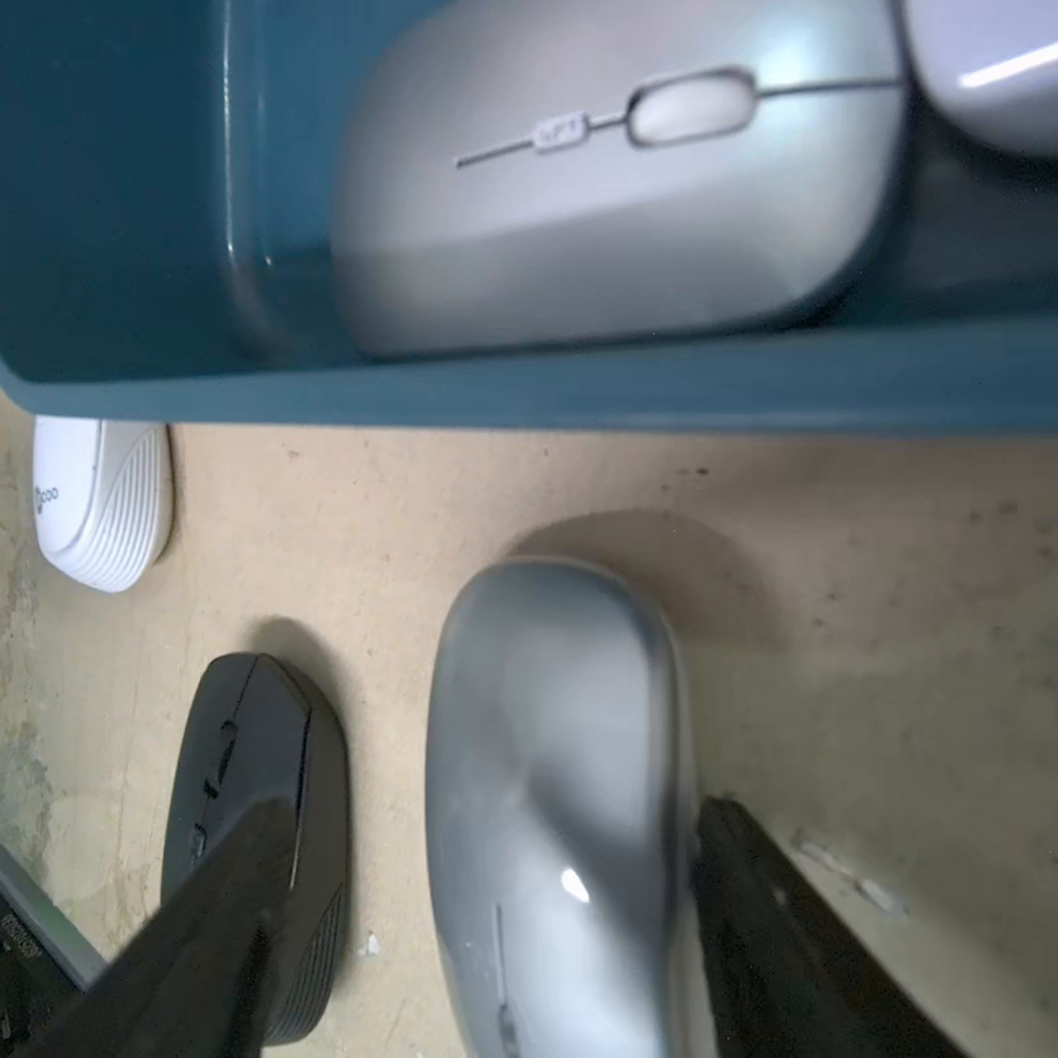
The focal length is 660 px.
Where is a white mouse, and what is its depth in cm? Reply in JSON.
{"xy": [99, 464], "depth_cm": 20.7}
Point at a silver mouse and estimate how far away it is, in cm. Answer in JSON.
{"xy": [624, 141], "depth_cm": 9.1}
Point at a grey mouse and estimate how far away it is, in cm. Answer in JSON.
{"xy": [559, 735], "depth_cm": 9.9}
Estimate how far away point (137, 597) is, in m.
0.248
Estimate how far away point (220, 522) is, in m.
0.211
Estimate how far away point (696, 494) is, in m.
0.115
